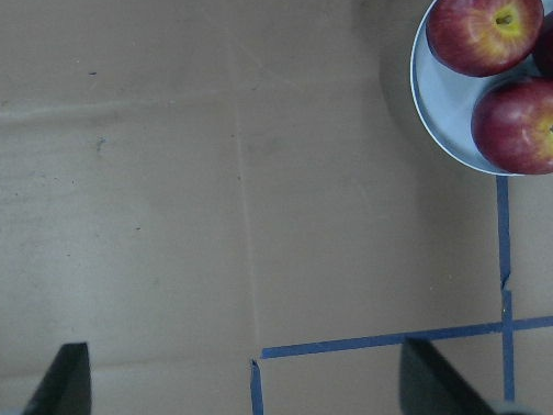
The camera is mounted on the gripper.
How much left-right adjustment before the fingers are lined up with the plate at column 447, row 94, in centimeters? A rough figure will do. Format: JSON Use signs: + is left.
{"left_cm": -20}
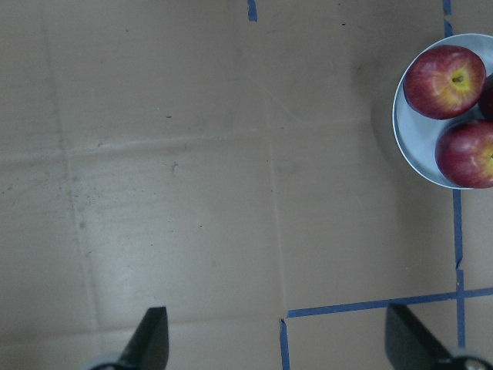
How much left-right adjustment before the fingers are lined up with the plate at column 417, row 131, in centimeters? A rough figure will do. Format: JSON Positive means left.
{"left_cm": -19}
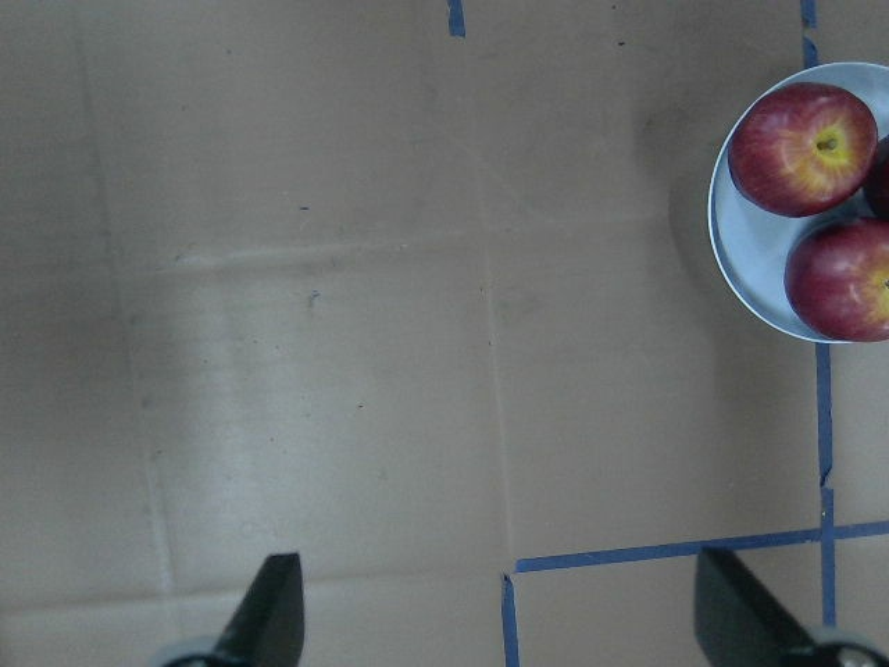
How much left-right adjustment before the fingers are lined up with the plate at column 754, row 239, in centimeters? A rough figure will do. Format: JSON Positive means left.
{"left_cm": -20}
